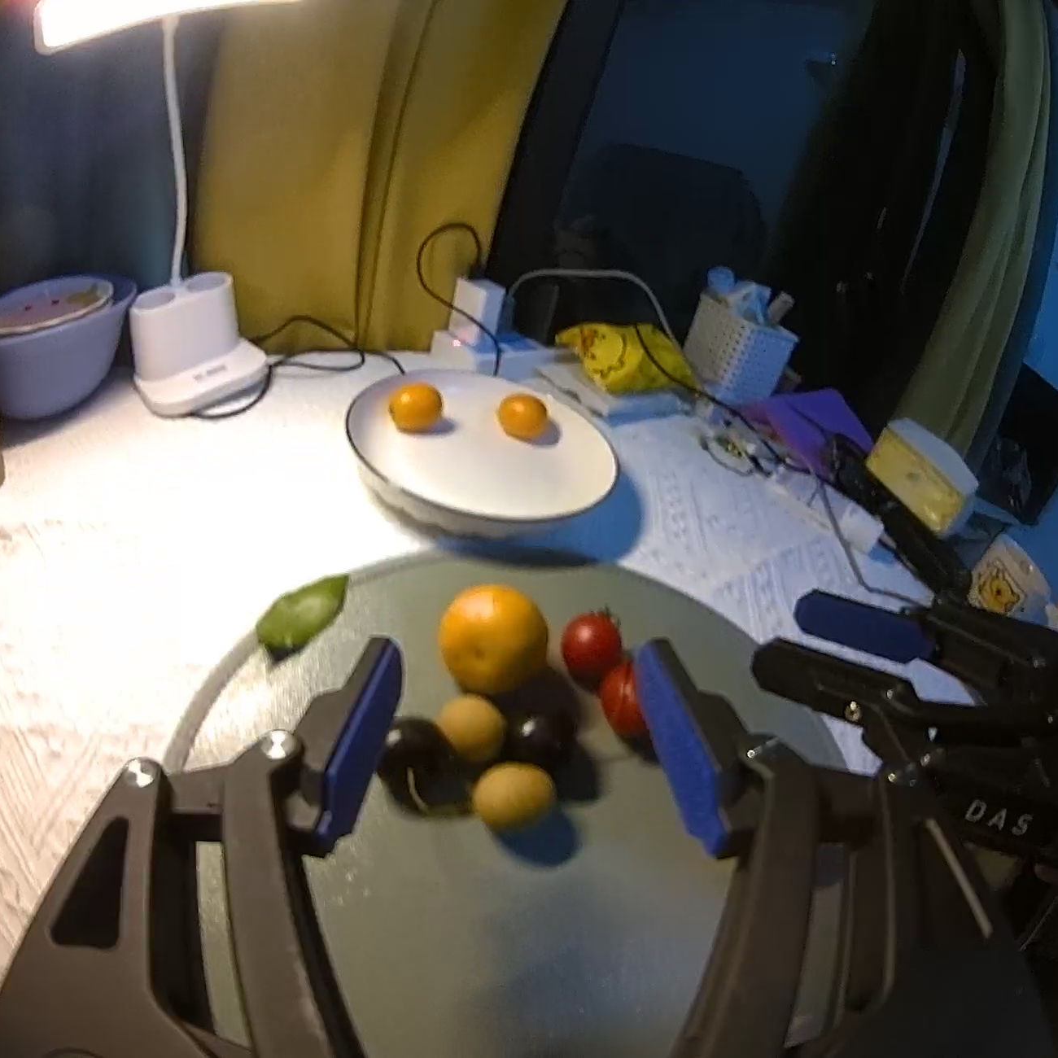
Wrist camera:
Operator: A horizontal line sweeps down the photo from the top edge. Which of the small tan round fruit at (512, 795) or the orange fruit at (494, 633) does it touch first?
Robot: the orange fruit
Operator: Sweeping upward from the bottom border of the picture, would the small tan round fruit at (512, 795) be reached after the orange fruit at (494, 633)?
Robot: no
